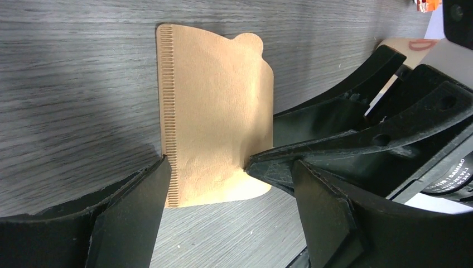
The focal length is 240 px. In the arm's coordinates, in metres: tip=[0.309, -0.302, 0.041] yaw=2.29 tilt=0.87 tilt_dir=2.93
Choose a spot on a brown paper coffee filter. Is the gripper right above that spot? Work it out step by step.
Brown paper coffee filter: pixel (216, 78)
Where the gripper would land: (215, 155)
Gap right in the image ~ 0.007 m
Gap up in the image ~ 0.049 m
Image right, in the arm's axes = (cos(yaw), sin(yaw)) = (cos(2.29), sin(2.29)) = (-0.659, 0.752)
Image up, in the arm's axes = (-sin(yaw), cos(yaw)) = (-0.752, -0.659)
Move = gap right * image right + gap up * image up = 0.007 * (-0.659, 0.752) + 0.049 * (-0.752, -0.659) = (-0.041, -0.027) m
New position = tip + move = (0.309, -0.302) + (-0.041, -0.027) = (0.268, -0.329) m
Distance to move = sqrt((-0.041)**2 + (-0.027)**2) = 0.049 m
Lined up (within 0.02 m)? 0.049 >= 0.02, so no
